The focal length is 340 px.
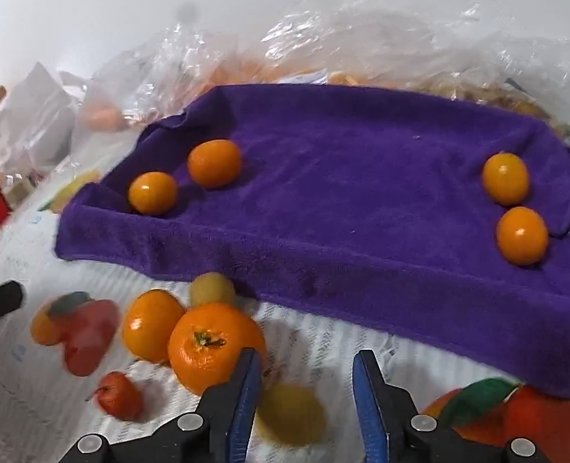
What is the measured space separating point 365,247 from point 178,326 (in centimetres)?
10.8

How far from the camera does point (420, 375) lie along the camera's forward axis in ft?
0.420

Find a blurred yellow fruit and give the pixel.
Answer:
[292,413]

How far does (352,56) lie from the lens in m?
0.311

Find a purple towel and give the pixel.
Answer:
(355, 208)

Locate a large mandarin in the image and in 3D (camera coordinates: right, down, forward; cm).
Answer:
[213,350], at (-2.7, 4.4, 11.9)

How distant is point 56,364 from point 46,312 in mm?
50

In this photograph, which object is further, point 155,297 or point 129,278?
point 129,278

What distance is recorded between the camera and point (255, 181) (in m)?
0.243

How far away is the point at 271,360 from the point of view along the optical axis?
0.146 m

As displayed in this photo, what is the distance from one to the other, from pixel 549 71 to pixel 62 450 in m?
0.433

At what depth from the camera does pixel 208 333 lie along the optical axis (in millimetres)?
122

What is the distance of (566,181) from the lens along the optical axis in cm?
16.7

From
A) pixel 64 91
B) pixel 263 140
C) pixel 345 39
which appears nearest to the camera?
pixel 263 140

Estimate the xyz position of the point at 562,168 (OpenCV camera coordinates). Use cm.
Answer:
(19.3, -5.2, 17.6)

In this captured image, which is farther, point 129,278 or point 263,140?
point 263,140

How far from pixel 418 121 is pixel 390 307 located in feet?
0.644

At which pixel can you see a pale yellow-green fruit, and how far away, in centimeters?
[213,288], 15.3 centimeters

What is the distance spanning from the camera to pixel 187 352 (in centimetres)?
11.9

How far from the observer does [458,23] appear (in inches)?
10.19

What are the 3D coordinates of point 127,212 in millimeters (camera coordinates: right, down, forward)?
(-114, -17, 227)

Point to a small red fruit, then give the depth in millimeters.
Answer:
[120, 394], 124 millimeters
